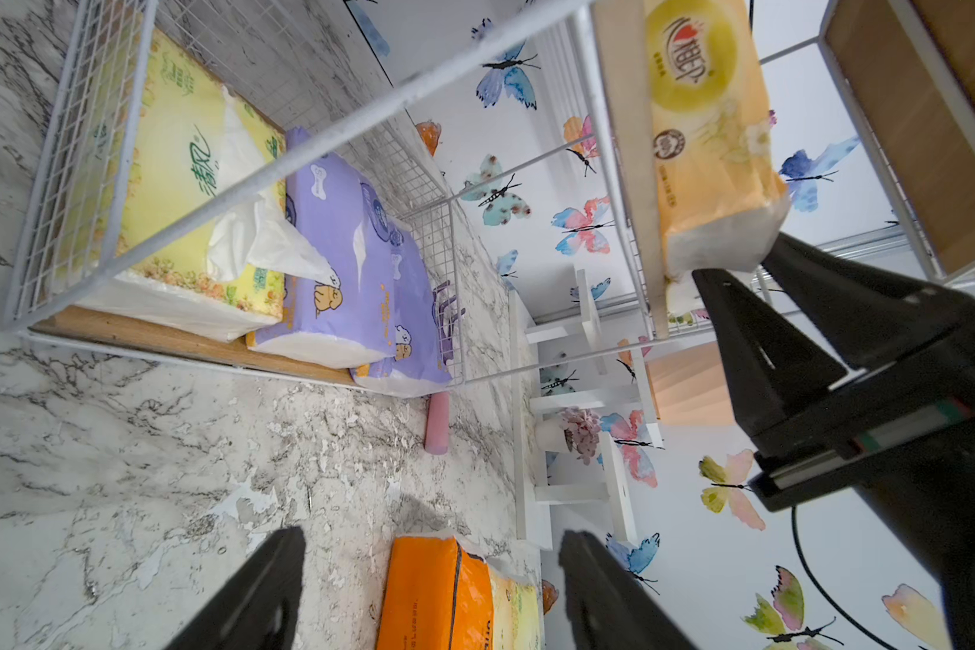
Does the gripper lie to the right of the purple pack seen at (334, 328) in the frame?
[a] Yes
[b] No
[a] Yes
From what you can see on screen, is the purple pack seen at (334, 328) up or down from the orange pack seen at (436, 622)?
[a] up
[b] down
[a] up
